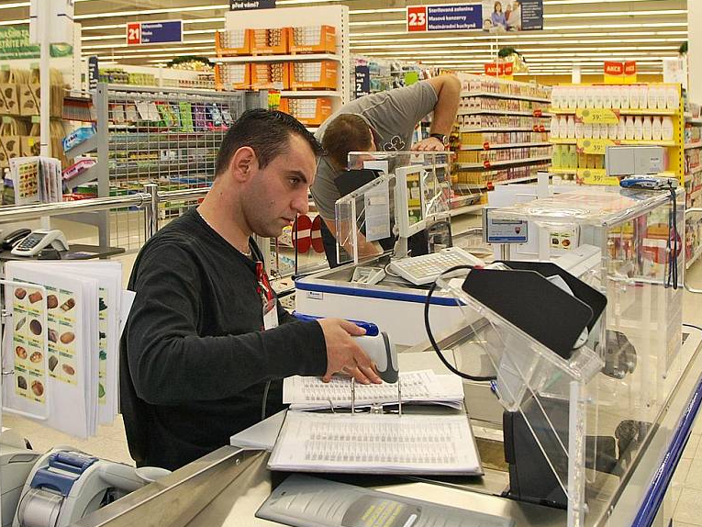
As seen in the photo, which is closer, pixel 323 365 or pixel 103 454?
pixel 323 365

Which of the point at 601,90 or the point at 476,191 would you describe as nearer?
the point at 601,90

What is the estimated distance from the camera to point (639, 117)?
27.2ft

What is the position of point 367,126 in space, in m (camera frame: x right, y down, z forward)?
(0.08, -0.68, 4.06)

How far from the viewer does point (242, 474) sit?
155 centimetres

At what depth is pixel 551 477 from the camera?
1.38 metres

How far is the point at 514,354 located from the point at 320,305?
2276 mm

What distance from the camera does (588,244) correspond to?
1.61 m

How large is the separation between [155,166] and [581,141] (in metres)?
4.51

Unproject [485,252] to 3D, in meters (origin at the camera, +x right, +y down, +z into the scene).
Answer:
(0.65, -0.05, 3.97)

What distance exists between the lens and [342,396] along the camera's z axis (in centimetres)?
185

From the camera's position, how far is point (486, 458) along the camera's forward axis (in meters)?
1.64

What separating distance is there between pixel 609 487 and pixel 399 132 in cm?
367

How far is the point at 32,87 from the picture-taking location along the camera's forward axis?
7.54 m

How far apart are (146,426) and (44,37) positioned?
13.8ft

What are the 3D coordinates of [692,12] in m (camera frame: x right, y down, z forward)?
(4.27, -3.14, 10.26)

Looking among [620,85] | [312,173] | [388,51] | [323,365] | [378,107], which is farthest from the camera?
[388,51]

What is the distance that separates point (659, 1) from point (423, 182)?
59.0ft

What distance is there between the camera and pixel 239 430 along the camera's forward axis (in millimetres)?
1929

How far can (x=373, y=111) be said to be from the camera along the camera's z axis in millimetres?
4815

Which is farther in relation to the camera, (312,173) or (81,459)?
(312,173)

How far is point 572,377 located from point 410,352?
1.24 metres

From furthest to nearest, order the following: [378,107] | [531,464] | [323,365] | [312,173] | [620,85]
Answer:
[620,85], [378,107], [312,173], [323,365], [531,464]
